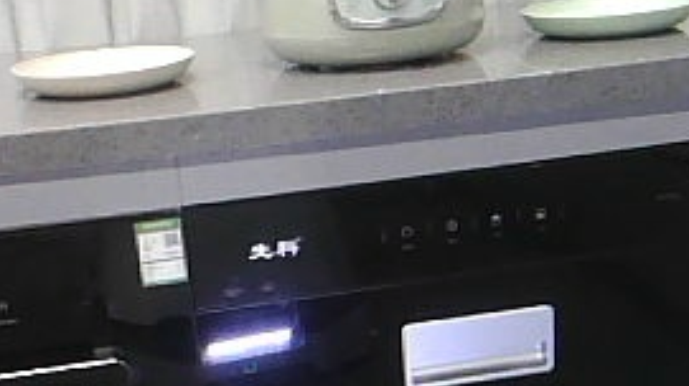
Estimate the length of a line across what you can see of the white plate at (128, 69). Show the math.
Physical size ~ 17.4 cm
Endpoints: (20, 80), (189, 63)
Size in the image = sqrt((189 - 20)**2 + (80 - 63)**2) = 170 px
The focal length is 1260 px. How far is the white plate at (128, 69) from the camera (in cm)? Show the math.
Depth = focal length * physical size / size in the image = 1260 * 17.4 / 170 = 129.0 cm
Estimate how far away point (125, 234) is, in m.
1.209
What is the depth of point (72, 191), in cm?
118.4
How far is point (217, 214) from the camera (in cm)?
121.8
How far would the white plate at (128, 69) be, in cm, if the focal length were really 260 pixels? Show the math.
Depth = focal length * physical size / size in the image = 260 * 17.4 / 170 = 26.6 cm
